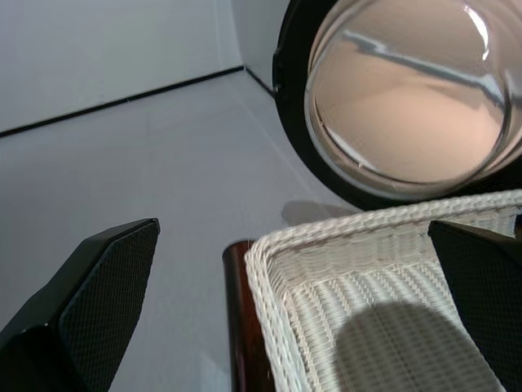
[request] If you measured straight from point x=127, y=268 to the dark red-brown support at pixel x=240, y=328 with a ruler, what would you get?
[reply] 0.232 metres
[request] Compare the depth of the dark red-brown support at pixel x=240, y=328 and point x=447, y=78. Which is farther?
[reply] point x=447, y=78
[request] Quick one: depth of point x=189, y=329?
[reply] 0.685 metres
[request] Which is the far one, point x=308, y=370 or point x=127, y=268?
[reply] point x=308, y=370
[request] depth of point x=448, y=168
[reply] 0.395 metres
